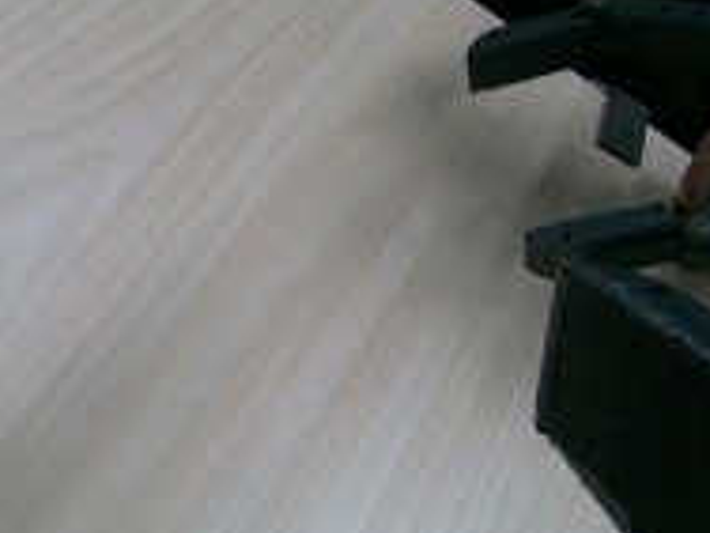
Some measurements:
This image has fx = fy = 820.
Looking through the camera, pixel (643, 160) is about 39.7 cm away.
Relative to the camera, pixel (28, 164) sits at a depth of 24.2 cm.
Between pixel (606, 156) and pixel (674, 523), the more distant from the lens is pixel (606, 156).
